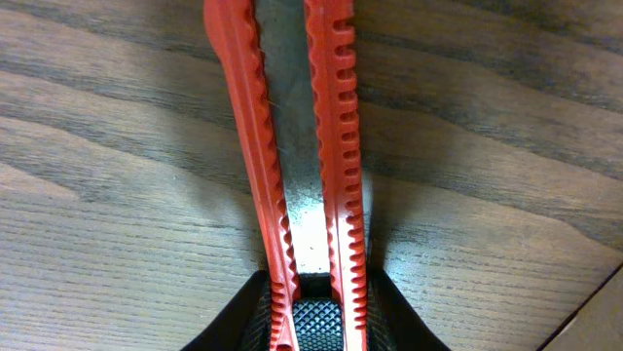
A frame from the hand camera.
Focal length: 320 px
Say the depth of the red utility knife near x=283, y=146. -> About 0.073 m
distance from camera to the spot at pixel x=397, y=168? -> About 0.076 m
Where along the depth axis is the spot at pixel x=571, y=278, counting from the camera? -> About 0.093 m
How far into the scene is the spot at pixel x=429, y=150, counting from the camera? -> About 0.074 m
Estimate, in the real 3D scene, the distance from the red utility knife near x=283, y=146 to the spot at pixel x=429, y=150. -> About 0.034 m
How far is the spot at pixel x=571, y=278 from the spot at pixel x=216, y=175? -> About 0.107 m
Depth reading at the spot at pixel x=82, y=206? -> About 0.084 m
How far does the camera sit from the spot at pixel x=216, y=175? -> About 0.078 m
